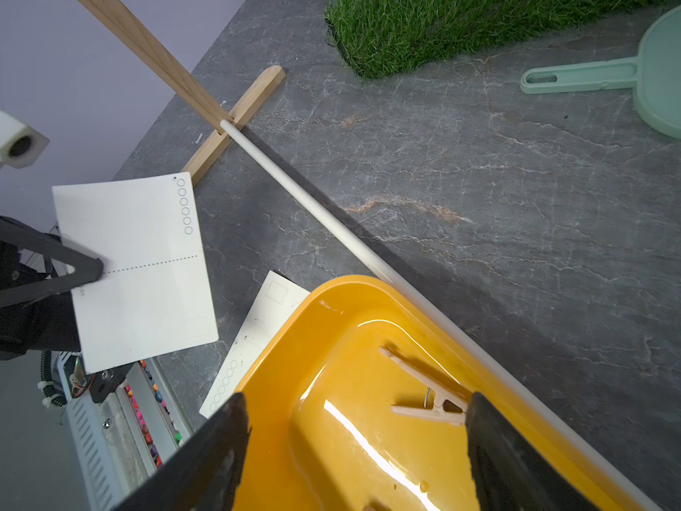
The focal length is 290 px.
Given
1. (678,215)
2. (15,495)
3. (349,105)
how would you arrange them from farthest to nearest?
(15,495) > (349,105) > (678,215)

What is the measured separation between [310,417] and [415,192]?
0.672 feet

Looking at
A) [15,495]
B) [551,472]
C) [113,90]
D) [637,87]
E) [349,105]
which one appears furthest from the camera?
[113,90]

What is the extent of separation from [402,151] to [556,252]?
0.160m

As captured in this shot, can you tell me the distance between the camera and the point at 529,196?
0.723 ft

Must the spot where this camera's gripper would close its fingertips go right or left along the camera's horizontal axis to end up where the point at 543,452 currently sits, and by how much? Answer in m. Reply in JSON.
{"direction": "right", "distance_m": 0.087}

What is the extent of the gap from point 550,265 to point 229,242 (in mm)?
327

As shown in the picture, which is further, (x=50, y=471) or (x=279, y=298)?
(x=50, y=471)

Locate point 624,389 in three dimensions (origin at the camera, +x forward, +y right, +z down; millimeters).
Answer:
(165, 170, 75)

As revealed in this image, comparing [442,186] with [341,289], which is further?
[442,186]

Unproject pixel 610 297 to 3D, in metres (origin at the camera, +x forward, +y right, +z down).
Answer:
(0.180, 0.178, 0.026)

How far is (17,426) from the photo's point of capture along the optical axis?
419 millimetres

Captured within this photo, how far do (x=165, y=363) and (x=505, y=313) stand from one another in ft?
1.162

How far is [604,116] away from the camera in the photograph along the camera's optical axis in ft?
0.701

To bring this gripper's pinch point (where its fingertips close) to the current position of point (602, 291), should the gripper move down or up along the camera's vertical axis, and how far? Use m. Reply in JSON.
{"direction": "up", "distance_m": 0.026}

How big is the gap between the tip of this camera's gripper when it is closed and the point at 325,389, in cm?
15.6

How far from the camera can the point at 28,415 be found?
416 millimetres

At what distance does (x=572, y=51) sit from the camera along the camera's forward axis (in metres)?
0.240

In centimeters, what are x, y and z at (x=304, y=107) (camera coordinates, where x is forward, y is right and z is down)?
(37.6, -4.7, -18.2)

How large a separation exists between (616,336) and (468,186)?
141 mm

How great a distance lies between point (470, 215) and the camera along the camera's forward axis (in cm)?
23.7

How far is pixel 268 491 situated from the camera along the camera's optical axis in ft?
0.657

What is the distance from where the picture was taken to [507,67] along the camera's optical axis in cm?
26.3

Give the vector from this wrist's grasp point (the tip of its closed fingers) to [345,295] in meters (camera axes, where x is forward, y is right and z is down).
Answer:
(0.113, -0.001, -0.021)

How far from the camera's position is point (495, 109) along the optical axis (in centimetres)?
25.6

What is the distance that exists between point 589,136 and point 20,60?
2.457 feet

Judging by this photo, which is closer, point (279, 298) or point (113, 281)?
point (113, 281)
